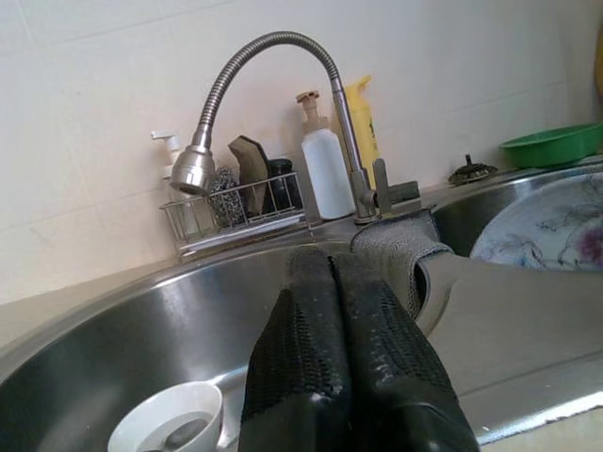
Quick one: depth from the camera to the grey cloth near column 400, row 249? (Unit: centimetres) 37 cm
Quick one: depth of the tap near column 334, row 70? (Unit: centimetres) 49 cm
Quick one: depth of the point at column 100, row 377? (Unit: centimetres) 42 cm
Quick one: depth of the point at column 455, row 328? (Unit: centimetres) 22 cm
